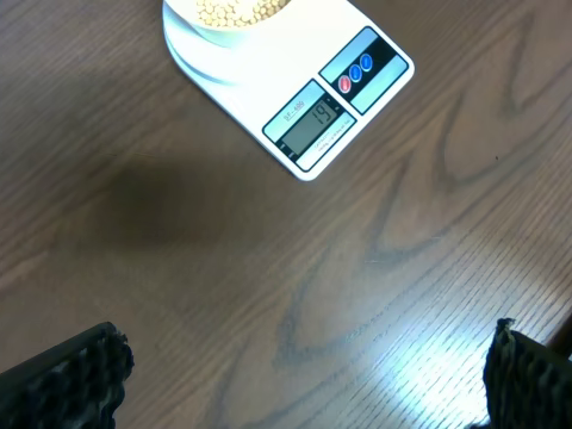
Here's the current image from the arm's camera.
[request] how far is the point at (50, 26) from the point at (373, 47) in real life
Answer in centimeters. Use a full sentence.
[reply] The 3D distance between the point at (373, 47) and the point at (50, 26) comes to 31.3cm.
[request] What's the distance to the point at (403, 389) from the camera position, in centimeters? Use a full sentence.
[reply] The point at (403, 389) is at a depth of 31.7cm.
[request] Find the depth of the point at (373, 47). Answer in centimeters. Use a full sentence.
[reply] The point at (373, 47) appears at a camera distance of 34.6cm.
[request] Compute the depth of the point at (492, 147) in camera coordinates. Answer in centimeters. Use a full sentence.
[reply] The point at (492, 147) sits 34.6cm from the camera.
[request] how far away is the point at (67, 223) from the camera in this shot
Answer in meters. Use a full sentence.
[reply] The distance between the lens and the point at (67, 223) is 0.355m.
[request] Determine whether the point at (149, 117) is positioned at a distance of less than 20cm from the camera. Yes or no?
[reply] No
